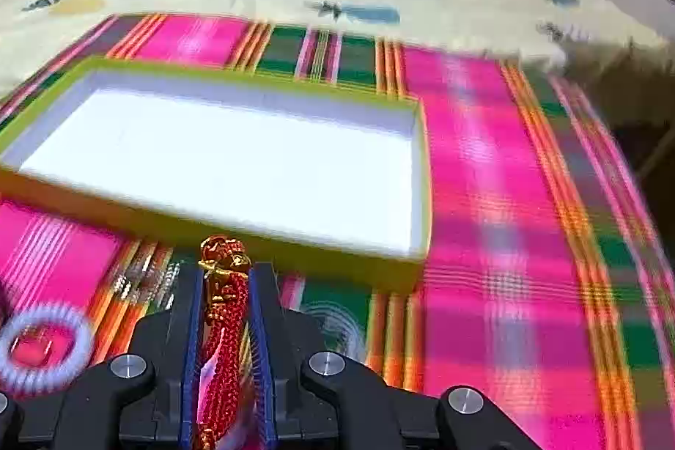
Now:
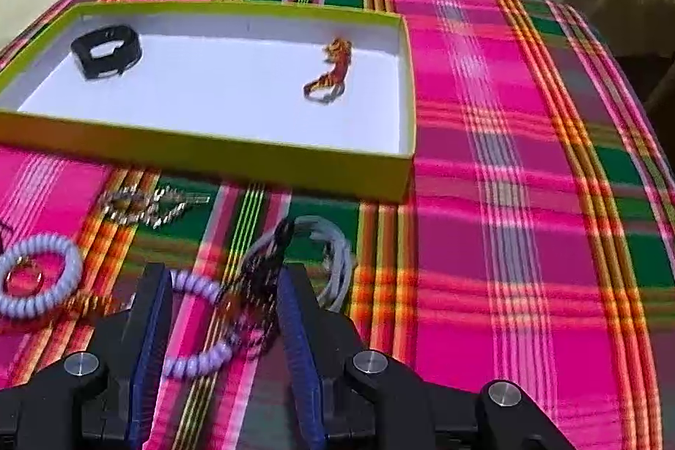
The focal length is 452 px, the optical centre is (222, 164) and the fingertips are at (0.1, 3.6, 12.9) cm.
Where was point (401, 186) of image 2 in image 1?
[412, 279]
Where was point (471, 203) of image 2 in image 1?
[476, 291]
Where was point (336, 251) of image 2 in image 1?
[349, 340]
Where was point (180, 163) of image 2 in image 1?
[193, 242]
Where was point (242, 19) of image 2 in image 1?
[257, 91]
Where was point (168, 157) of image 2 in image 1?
[181, 235]
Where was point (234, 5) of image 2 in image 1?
[248, 75]
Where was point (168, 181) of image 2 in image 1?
[180, 259]
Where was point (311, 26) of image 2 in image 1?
[327, 105]
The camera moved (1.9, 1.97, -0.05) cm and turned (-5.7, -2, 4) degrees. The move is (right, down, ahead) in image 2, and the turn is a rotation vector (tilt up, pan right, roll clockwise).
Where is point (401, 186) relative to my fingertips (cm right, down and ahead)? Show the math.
Match in image 1: (412, 279)
Lens distortion: too large to triangulate
Depth by eye ≈ 21.7 cm
Right of the camera ≈ 9.1 cm
Down from the camera ≈ 1.1 cm
Offset = (right, down, depth) - fingertips = (9.1, 1.1, 21.7) - (0.1, 3.6, 12.9) = (9.0, -2.5, 8.8) cm
Would the fingertips close on that exact spot? no
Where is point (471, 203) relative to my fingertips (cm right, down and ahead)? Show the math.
Match in image 1: (476, 291)
Lens distortion: too large to triangulate
Depth by eye ≈ 22.0 cm
Right of the camera ≈ 13.7 cm
Down from the camera ≈ 2.1 cm
Offset = (right, down, depth) - fingertips = (13.7, 2.1, 22.0) - (0.1, 3.6, 12.9) = (13.6, -1.5, 9.1) cm
Would the fingertips close on that exact spot? no
